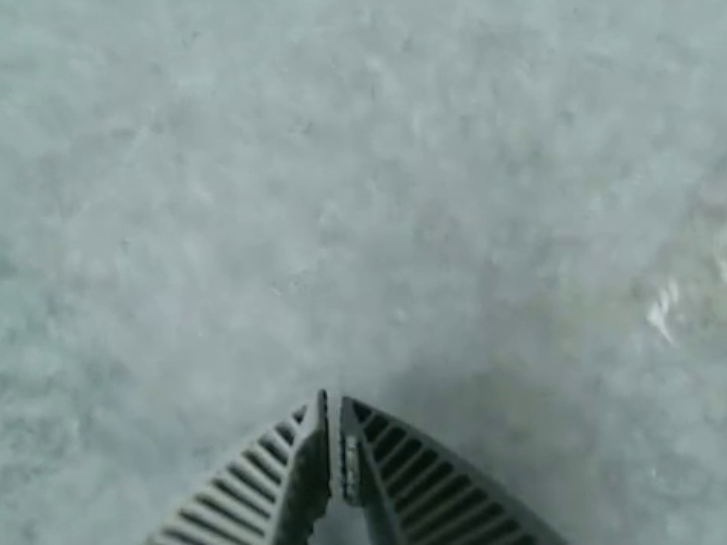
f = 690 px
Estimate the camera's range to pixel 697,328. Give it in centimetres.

Depth: 19.3 cm.

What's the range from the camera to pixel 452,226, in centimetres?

About 19.9 cm.

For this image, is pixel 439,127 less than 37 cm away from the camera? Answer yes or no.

yes

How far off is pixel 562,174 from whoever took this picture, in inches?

The depth is 8.4 in.

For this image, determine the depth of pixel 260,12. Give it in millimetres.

I'd say 230 mm.

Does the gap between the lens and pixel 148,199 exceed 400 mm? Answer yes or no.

no

